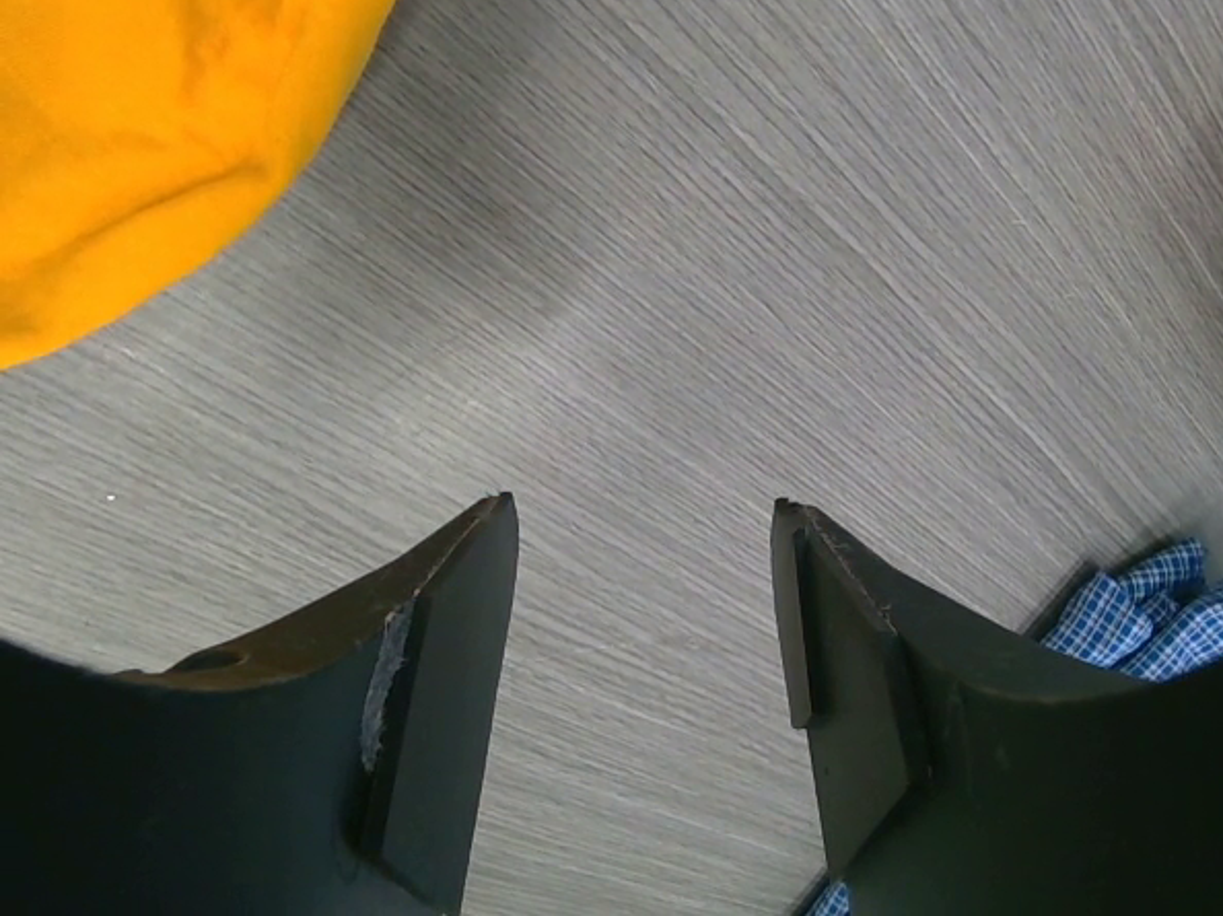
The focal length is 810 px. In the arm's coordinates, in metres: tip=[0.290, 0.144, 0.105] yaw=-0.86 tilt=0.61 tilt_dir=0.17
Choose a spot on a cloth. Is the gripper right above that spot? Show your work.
Cloth: pixel (180, 62)
Going straight down, the gripper lands at: (543, 376)
Error right in the picture ≈ -0.071 m
Error up in the picture ≈ 0.078 m
Picture right, in the arm's axes = (cos(yaw), sin(yaw)) = (cos(-0.86), sin(-0.86)) = (0.652, -0.758)
Picture up, in the arm's axes = (-sin(yaw), cos(yaw)) = (0.758, 0.652)
Move = error right · picture right + error up · picture up = -0.071 · (0.652, -0.758) + 0.078 · (0.758, 0.652) = (0.013, 0.105) m
Target = tip + move = (0.290, 0.144) + (0.013, 0.105) = (0.303, 0.249) m
Length of the move = √(0.013² + 0.105²) = 0.106 m
Lined up (within 0.02 m)? 0.106 ≥ 0.02, so no
